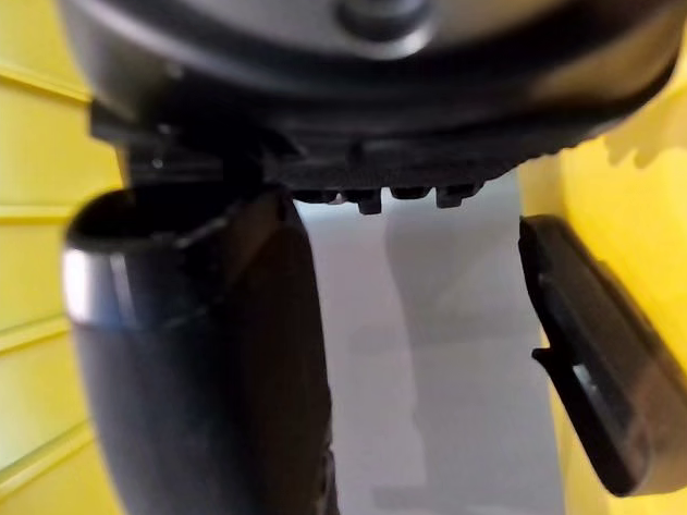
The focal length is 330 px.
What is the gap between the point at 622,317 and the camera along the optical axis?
7.2cm

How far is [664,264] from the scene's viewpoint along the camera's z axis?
0.082 metres

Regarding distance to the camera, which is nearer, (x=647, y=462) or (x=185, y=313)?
(x=185, y=313)

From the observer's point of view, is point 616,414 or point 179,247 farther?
point 616,414

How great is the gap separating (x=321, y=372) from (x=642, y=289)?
73 mm

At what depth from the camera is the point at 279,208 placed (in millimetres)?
61

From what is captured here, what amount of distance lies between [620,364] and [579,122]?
0.059m

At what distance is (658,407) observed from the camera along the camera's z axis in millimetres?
67

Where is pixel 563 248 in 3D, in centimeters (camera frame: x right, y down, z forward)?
(6.3, -0.2, 9.1)

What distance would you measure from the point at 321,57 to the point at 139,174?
40 millimetres

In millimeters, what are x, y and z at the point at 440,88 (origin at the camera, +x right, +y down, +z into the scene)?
(16, -27, 53)

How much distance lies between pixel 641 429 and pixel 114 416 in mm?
105

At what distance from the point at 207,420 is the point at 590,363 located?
0.095 meters

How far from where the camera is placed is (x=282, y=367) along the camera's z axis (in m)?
0.054

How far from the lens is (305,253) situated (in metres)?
0.066

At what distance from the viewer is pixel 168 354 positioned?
43 millimetres

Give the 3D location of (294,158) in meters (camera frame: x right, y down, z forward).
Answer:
(-0.010, -0.019, 0.064)

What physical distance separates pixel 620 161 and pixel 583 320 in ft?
0.160

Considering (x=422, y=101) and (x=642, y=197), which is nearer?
(x=422, y=101)

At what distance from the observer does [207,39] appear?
0.160 feet

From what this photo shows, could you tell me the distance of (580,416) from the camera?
94mm
